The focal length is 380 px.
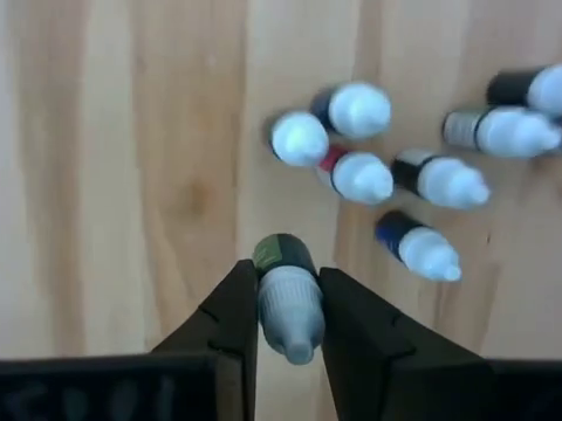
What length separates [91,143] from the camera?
144 millimetres

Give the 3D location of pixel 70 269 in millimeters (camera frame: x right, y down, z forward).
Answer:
(-90, 25, 157)

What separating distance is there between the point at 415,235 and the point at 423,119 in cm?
5.3

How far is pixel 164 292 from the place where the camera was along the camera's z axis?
168 millimetres

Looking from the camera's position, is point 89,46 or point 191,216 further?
point 191,216

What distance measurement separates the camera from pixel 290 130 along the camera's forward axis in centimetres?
12.2

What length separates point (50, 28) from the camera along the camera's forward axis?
130mm

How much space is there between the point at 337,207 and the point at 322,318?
0.090 m

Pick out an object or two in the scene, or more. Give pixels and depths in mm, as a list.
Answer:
- desk (55, 176): 145 mm

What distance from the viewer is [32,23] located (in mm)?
129

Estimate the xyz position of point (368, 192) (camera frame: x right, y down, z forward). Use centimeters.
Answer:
(2.8, -0.6, 12.6)

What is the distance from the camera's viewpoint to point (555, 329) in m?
0.216

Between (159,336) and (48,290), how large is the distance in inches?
2.08

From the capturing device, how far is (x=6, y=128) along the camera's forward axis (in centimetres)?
13.6

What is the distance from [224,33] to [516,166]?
0.474 feet

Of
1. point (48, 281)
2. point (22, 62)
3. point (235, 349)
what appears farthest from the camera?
point (48, 281)

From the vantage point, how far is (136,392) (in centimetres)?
3.5
